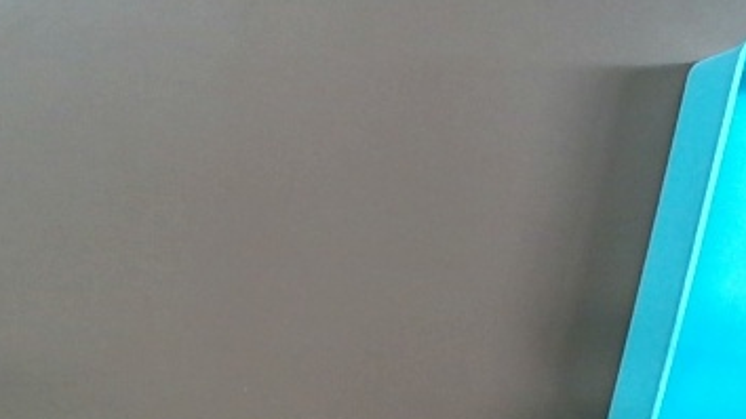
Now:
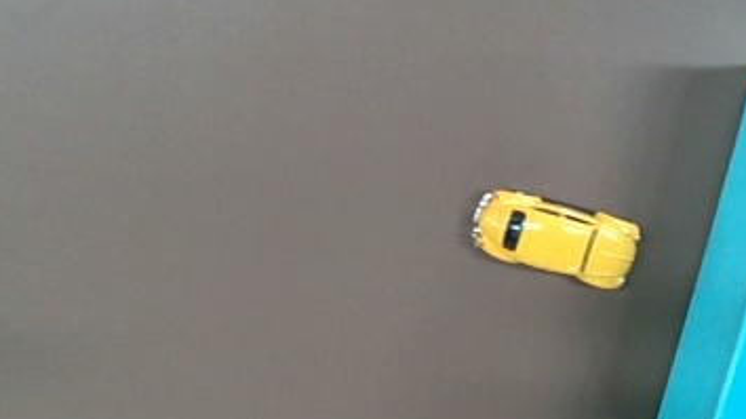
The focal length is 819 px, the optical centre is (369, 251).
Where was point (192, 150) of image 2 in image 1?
[157, 158]
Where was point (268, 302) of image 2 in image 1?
[234, 302]
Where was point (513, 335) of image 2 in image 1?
[470, 330]
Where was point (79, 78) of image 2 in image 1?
[46, 91]
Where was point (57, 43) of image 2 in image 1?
[25, 57]
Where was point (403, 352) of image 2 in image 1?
[365, 348]
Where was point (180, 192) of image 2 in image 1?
[146, 198]
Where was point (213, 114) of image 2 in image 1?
[176, 123]
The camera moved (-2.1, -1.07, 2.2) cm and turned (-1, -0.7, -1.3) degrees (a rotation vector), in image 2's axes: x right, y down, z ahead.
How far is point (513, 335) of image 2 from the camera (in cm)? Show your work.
In image 1: (470, 330)
Lens distortion: small
Corrected for the turn = (470, 330) rotated by (1, 0.7, 1.3) degrees = (478, 318)
Disparity in x = 478 - 513 = -35 px
Pixels from centre = 478 - 369 = 109 px
Depth = (focal length * move right - pixels from centre * move ahead) / disparity = (819 * (-2.1) - 109 * 2.2) / (-35) = (-1719.9 - 239.8) / (-35) = -1959.7 / (-35) = 56.0 cm
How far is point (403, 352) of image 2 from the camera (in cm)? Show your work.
In image 1: (365, 348)
Lens distortion: small
Corrected for the turn = (365, 348) rotated by (1, 0.7, 1.3) degrees = (373, 334)
Disparity in x = 373 - 403 = -30 px
Pixels from centre = 373 - 369 = 4 px
Depth = (focal length * move right - pixels from centre * move ahead) / disparity = (819 * (-2.1) - 4 * 2.2) / (-30) = (-1719.9 - 8.8) / (-30) = -1728.7 / (-30) = 57.6 cm
